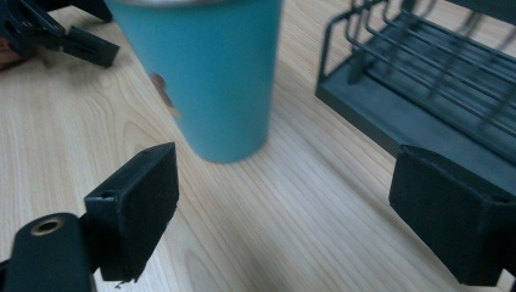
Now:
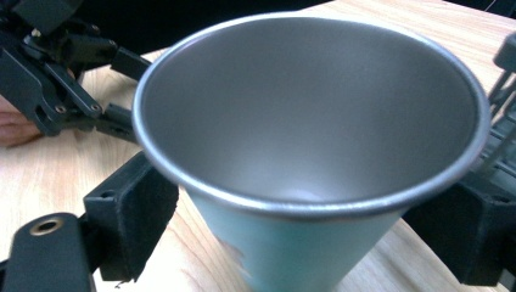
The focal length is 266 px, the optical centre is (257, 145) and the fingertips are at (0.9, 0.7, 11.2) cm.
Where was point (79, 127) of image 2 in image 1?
[46, 44]
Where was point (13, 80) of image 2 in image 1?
out of view
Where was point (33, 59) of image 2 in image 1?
out of view
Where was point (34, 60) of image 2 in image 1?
out of view
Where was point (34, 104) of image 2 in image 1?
[3, 20]
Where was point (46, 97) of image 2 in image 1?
[13, 13]
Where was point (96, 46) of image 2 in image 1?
out of view
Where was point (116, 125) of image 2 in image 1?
[80, 46]
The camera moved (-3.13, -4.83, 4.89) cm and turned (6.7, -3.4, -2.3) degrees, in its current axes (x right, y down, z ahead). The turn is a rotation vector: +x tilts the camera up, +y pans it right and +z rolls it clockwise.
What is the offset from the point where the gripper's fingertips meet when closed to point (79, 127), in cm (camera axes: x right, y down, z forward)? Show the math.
Match in image 1: (46, 44)
Lens distortion: small
Corrected for the turn = (46, 44) rotated by (-6.7, 3.4, 2.3) degrees = (81, 74)
Parallax in y = 74 - 127 = -53 px
Pixels from centre = 74 - 145 = -71 px
Depth = (focal length * move down - pixels from centre * move ahead) / parallax = (266 * (-4.83) - (-71) * 4.89) / (-53) = (-1284.78 - (-347.19)) / (-53) = -937.59 / (-53) = 17.7 cm
Right of the camera = (x - centre x) * depth / focal length = (79 - 257) * 17.7 / 266 = -11.8 cm
Down from the camera = (y - centre y) * depth / focal length = (127 - 145) * 17.7 / 266 = -1.2 cm
Offset = (right, down, depth) - fingertips = (-11.8, -1.2, 17.7) - (0.9, 0.7, 11.2) = (-12.7, -1.9, 6.5) cm
Is that point where the fingertips would close? no
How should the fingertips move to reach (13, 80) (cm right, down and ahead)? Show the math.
Match in image 1: out of view, so can't triangulate
Depth by eye ~ 16.2 cm
Right of the camera = (x - centre x) * depth / focal length = (13 - 257) * 16.2 / 266 = -14.9 cm
Down from the camera = (y - centre y) * depth / focal length = (80 - 145) * 16.2 / 266 = -4.0 cm
Offset = (right, down, depth) - fingertips = (-14.9, -4.0, 16.2) - (0.9, 0.7, 11.2) = (-15.8, -4.7, 5.0) cm
Is that point where the fingertips would close? no
